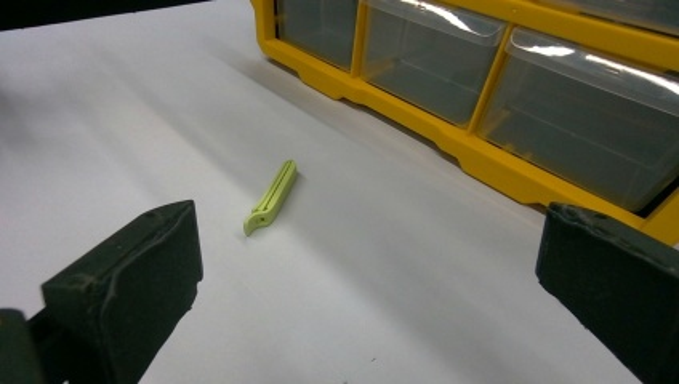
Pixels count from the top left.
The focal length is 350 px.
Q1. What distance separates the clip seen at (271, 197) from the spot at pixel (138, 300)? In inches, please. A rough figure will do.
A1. 6 inches

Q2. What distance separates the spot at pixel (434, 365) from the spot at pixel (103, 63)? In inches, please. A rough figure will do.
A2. 16 inches

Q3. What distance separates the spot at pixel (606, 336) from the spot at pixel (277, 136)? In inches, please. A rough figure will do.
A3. 10 inches

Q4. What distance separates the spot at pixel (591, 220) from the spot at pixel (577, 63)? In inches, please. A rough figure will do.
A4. 6 inches

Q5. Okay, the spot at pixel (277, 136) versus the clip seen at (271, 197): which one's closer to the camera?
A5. the clip seen at (271, 197)

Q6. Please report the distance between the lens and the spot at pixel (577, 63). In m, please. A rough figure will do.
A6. 0.19 metres

